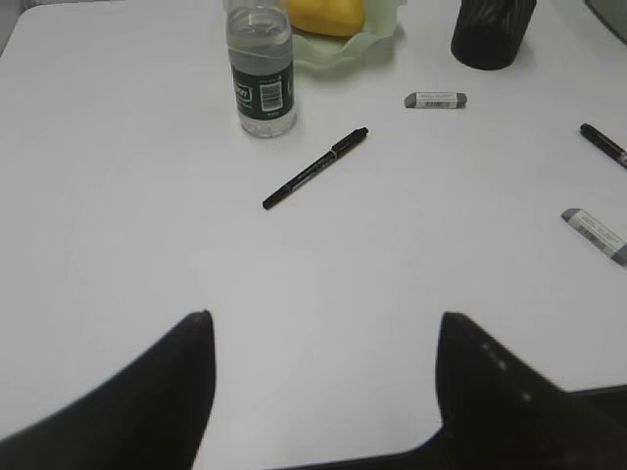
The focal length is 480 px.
(1) Looking at the image, how far left or right of the fingertips is the bottle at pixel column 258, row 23?
Solution: left: 0.053 m
(2) Check whether the pen at pixel column 340, row 149 sits less than 0.5 m away from the jaw tips.
Solution: yes
(3) How much distance separates the camera from the bottle?
Solution: approx. 0.418 m
